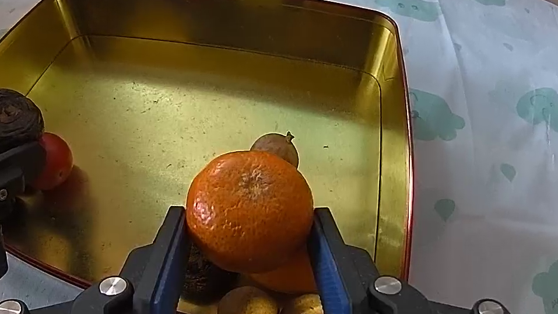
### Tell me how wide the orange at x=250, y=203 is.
3.8 cm

